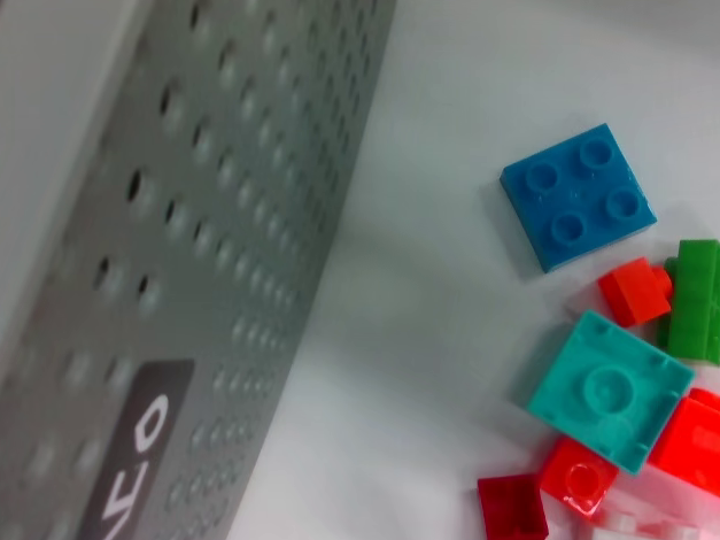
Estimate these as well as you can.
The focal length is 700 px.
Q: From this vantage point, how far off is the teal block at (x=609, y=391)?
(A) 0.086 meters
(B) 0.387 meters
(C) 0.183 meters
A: C
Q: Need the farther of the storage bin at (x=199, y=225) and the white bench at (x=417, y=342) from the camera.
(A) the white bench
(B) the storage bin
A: A
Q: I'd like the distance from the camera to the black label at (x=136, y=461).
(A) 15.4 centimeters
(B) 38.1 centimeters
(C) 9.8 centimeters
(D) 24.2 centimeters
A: C
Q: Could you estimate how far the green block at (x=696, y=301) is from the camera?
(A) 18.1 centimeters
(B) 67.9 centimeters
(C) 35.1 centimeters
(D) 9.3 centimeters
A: A
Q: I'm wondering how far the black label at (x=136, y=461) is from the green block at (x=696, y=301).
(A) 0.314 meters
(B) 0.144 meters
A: B
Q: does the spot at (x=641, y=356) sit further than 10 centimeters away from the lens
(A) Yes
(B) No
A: A
